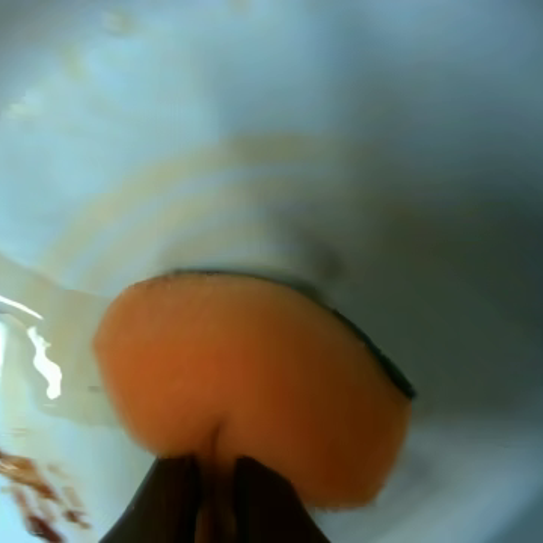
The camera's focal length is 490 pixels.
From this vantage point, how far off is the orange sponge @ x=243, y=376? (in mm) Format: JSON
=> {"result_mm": 88}
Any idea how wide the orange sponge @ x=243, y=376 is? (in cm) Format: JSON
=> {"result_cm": 3.4}
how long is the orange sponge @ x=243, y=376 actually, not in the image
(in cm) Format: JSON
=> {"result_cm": 6.8}
